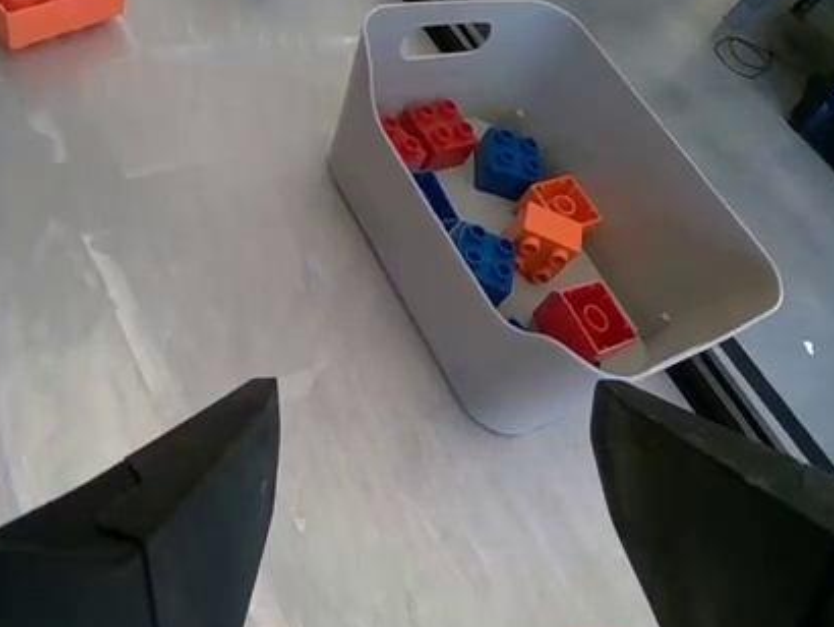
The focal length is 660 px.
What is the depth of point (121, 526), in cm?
6.1
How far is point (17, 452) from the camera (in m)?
0.229
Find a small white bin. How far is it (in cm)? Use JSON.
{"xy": [615, 202], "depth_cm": 35.2}
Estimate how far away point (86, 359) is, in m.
0.254
